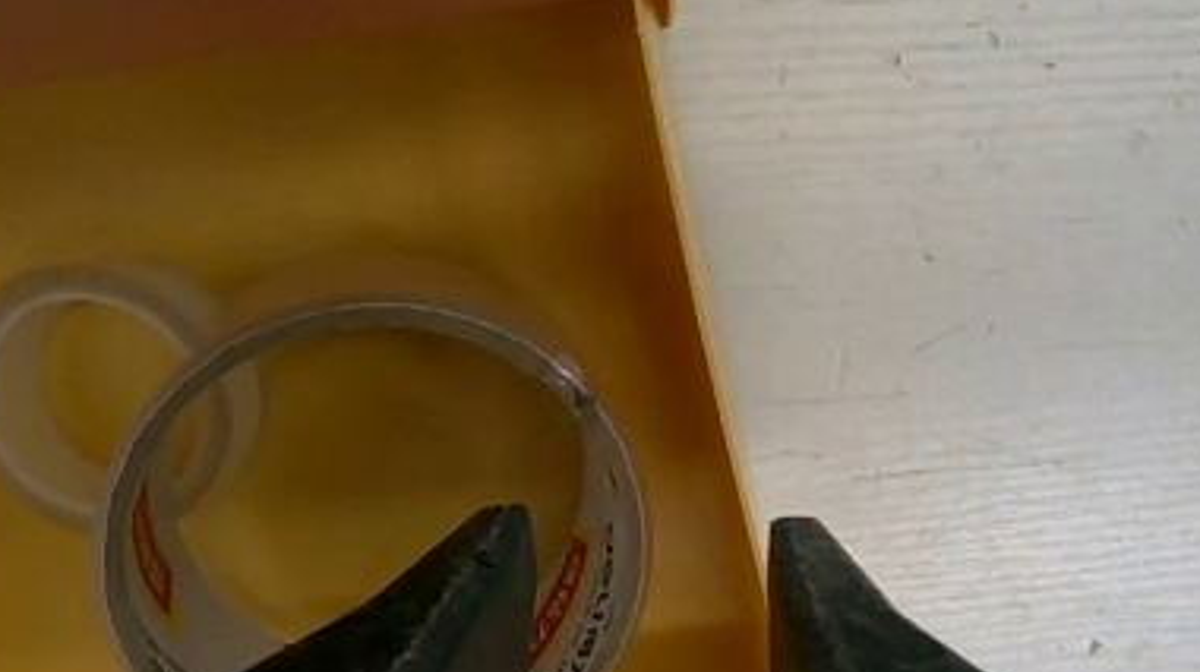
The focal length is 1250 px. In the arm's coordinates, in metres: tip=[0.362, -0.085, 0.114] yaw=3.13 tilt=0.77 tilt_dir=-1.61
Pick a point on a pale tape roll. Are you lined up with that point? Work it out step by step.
Pale tape roll: pixel (42, 468)
Where the gripper would land, going straight down: (653, 432)
Error right in the picture ≈ -0.121 m
Error up in the picture ≈ -0.007 m
Picture right, in the arm's axes = (cos(yaw), sin(yaw)) = (cos(3.13), sin(3.13)) = (-1.000, 0.012)
Picture up, in the arm's axes = (-sin(yaw), cos(yaw)) = (-0.012, -1.000)
Move = error right · picture right + error up · picture up = -0.121 · (-1.000, 0.012) + (-0.007) · (-0.012, -1.000) = (0.121, 0.006) m
Goal = tip + move = (0.362, -0.085) + (0.121, 0.006) = (0.483, -0.079) m
Length of the move = √(0.121² + 0.006²) = 0.121 m
Lined up (within 0.02 m)? 0.121 ≥ 0.02, so no
